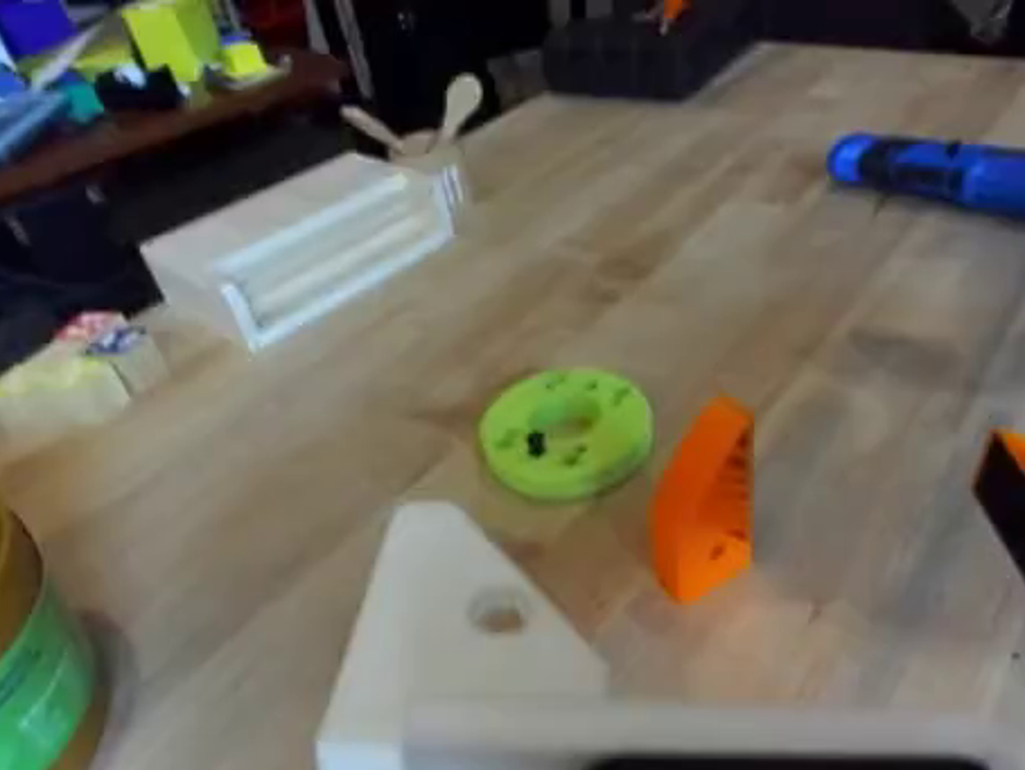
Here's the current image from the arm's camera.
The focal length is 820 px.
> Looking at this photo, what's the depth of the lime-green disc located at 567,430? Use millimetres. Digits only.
446
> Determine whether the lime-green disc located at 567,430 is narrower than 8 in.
yep
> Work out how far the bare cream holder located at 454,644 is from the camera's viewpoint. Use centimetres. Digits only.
10.3
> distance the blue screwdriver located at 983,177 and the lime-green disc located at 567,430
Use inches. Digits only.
13.9
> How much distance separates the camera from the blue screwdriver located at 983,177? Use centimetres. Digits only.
56.9
